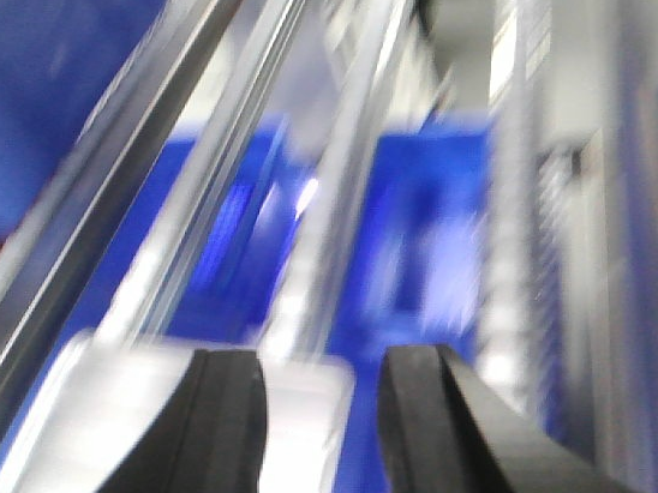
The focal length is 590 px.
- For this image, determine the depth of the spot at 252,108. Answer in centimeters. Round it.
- About 67 centimeters.
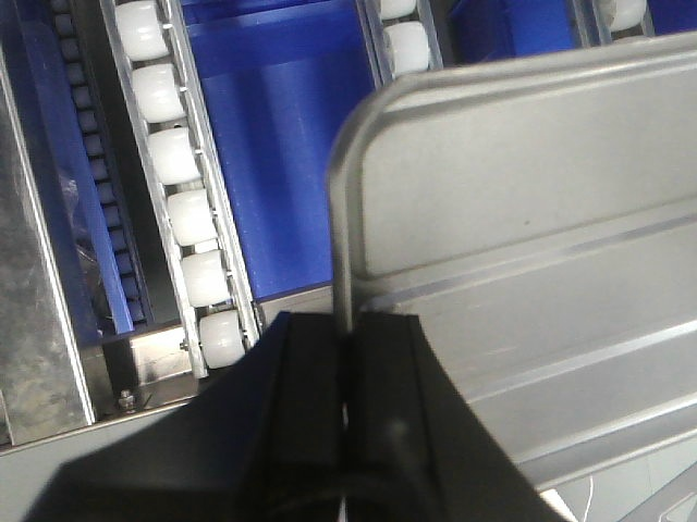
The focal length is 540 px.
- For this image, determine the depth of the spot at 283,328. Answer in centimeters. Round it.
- About 11 centimeters.
